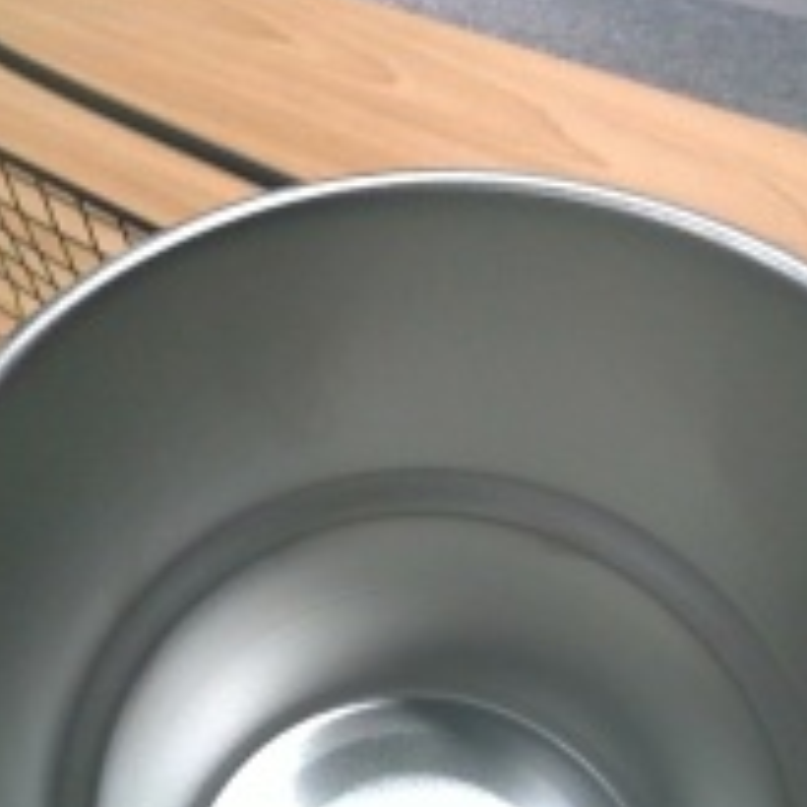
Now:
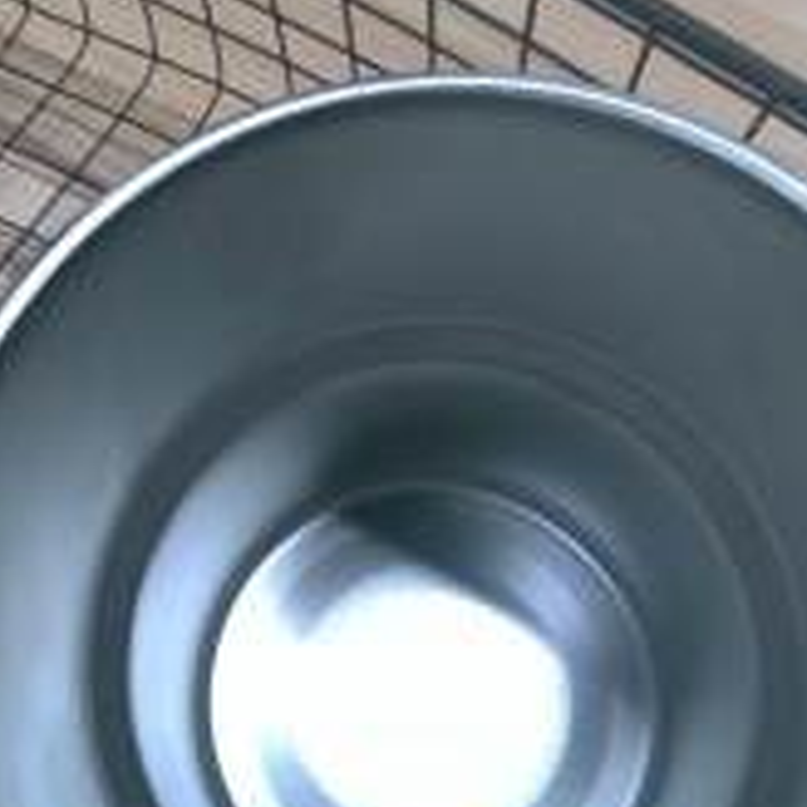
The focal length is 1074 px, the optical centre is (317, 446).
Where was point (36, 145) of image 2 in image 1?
hidden
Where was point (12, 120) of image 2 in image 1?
hidden
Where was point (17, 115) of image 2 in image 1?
hidden
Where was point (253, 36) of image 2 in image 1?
hidden
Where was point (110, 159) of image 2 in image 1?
hidden
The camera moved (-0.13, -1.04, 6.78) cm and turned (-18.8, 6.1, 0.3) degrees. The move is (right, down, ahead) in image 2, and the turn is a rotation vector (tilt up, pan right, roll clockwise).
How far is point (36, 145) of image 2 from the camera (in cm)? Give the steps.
In image 1: hidden, so can't triangulate
Depth ≈ 18.7 cm
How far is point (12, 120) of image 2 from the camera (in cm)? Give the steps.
In image 1: hidden, so can't triangulate
Depth ≈ 18.8 cm
